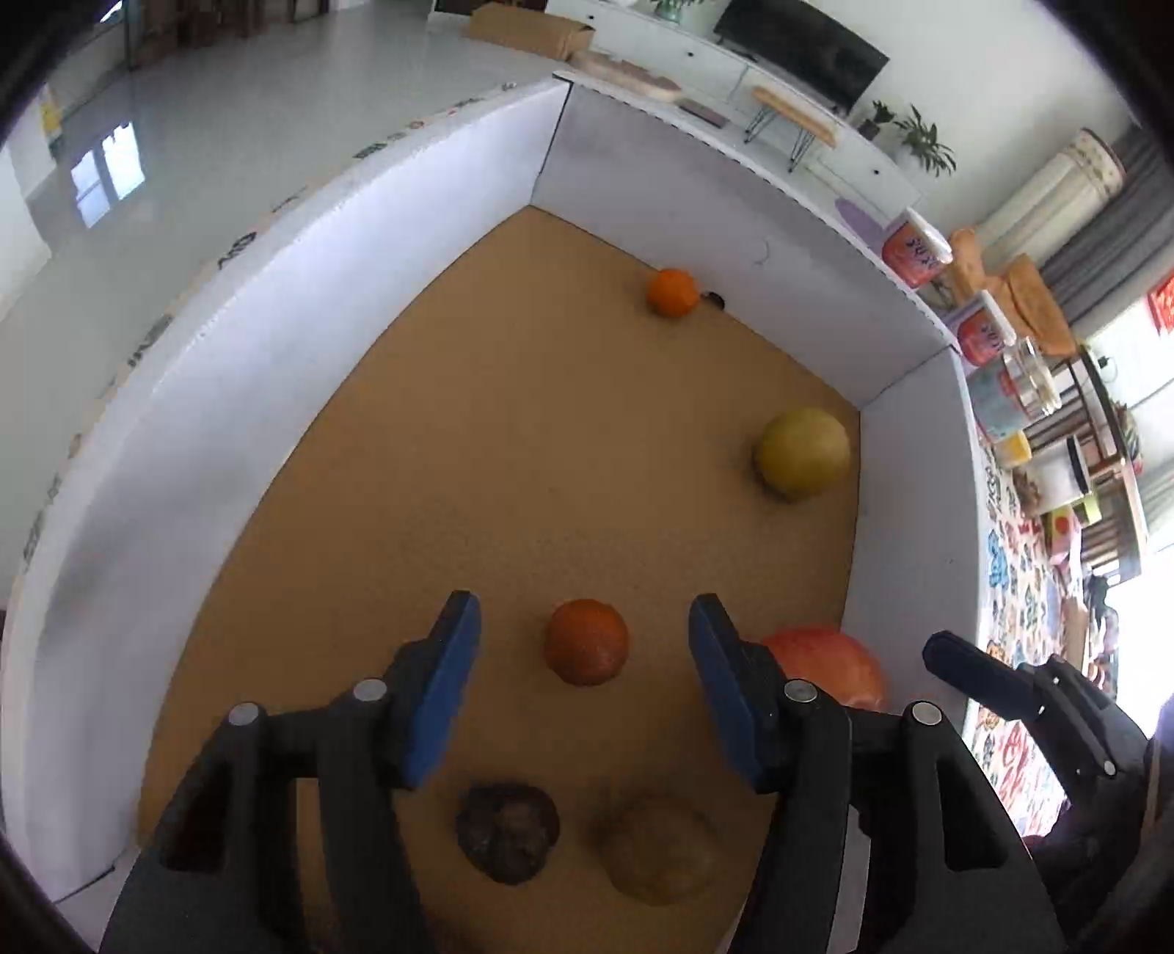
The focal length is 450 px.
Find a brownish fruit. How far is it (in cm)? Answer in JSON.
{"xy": [657, 848], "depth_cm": 12.5}
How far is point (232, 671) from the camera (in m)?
0.13
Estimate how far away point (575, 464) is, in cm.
20.8
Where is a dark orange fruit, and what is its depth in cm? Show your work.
Location: (585, 641)
Edge pixels: (543, 643), (630, 643)
Size in pixels = 630 − 543 = 87 px
Real size ≈ 3.1 cm
Depth = focal length × real size / size in pixels = 450 × 3.1 / 87 = 16.0 cm
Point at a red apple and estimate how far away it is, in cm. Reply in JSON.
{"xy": [833, 661], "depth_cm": 13.6}
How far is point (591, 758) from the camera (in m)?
0.17
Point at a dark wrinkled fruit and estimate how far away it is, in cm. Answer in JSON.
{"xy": [505, 831], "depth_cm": 12.4}
